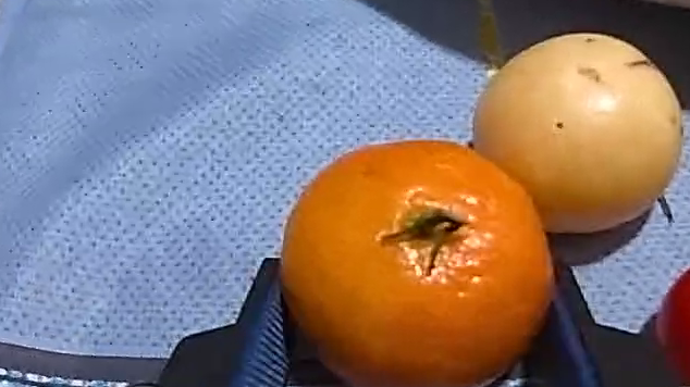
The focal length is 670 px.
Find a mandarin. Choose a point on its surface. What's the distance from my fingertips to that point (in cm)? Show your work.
Where the fingertips would meet: pixel (411, 288), depth: about 13.1 cm
Mandarin: pixel (415, 267), depth: about 9.4 cm
Ahead = object depth - fingertip depth = 9.4 - 13.1 = -3.7 cm
Right of the fingertips: about 0.1 cm
Down from the fingertips: about -1.3 cm
Straight-line distance = sqrt(ahead^2 + right^2 + down^2) = sqrt((-3.7)^2 + 0.1^2 + (-1.3)^2) = 3.9 cm
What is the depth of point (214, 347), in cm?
9.0
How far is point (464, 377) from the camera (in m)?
0.097
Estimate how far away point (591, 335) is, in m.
0.093
